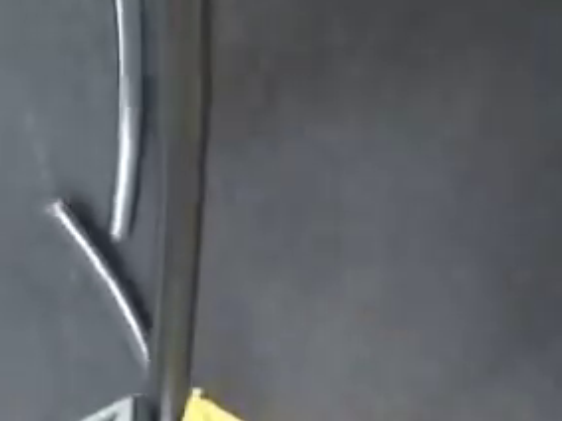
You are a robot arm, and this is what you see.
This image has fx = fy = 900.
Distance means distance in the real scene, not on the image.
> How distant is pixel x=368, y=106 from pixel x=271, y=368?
5.8 centimetres
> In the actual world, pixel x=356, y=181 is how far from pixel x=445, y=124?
2.0 centimetres
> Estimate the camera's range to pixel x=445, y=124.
18.0 centimetres
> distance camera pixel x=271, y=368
19.2 centimetres
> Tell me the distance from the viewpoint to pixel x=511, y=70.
17.7 centimetres
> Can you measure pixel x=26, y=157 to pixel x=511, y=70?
9.9 centimetres
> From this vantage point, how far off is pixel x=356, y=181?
18.4 centimetres
